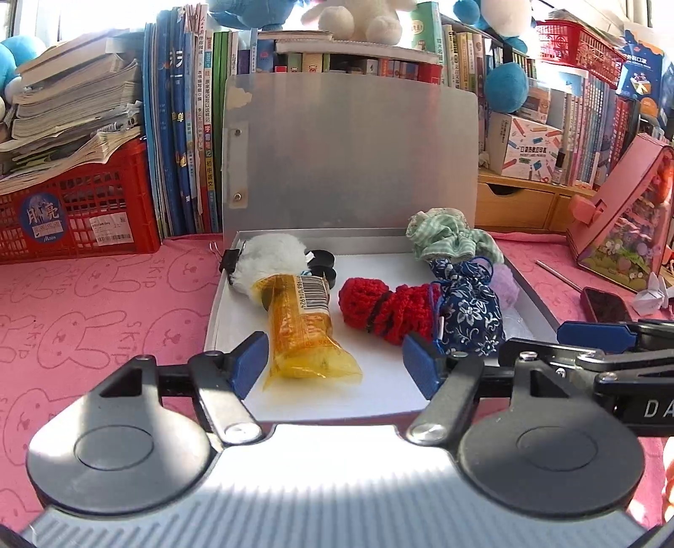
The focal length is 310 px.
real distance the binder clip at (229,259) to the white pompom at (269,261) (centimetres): 4
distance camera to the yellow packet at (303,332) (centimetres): 21
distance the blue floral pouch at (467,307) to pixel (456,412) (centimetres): 19
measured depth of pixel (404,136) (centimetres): 36
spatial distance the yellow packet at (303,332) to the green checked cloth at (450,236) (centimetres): 20
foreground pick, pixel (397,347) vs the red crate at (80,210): pixel (397,347)
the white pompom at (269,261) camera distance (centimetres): 28
